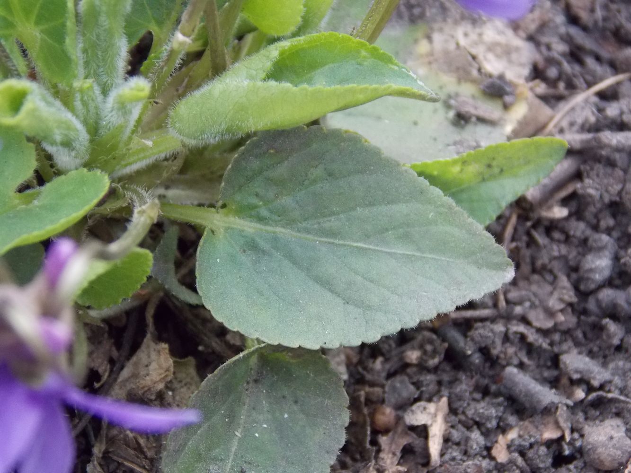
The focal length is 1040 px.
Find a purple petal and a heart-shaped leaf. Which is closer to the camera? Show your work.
Purple petal: at (131, 412), depth ≈ 10.5 cm
Heart-shaped leaf: at (333, 243), depth ≈ 15.2 cm
Depths: 10.5 < 15.2
Answer: purple petal
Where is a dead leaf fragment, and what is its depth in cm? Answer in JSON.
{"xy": [432, 423], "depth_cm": 16.6}
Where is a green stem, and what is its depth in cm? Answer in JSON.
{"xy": [132, 232], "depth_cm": 12.5}
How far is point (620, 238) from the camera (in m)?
0.19
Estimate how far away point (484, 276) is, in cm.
14.7
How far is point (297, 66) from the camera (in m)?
0.15
